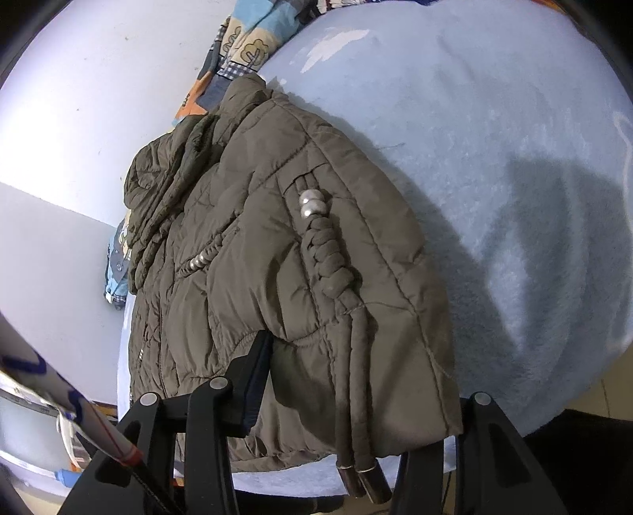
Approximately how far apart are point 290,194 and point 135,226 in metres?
0.36

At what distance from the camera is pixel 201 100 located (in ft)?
1.81

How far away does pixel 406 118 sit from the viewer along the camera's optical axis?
0.12 m

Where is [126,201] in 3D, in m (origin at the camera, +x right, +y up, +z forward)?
(-0.363, 0.143, 0.360)

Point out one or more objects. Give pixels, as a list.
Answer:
- cord (351, 376)

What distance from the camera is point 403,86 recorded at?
128 mm

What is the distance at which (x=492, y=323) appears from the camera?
0.07 meters

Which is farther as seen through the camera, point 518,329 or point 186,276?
point 186,276

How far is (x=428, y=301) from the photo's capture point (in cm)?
7.6

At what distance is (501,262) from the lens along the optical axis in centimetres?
7.5

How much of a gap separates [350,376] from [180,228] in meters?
0.28

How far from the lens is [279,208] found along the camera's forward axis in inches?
4.79

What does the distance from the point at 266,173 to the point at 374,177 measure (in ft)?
0.24

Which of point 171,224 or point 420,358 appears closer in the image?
point 420,358

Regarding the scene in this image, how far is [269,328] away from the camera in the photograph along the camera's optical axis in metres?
0.11

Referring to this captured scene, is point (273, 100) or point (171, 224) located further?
point (171, 224)

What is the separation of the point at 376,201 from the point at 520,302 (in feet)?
0.24

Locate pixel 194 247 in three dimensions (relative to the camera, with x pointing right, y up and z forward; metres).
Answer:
(-0.105, 0.024, 0.199)
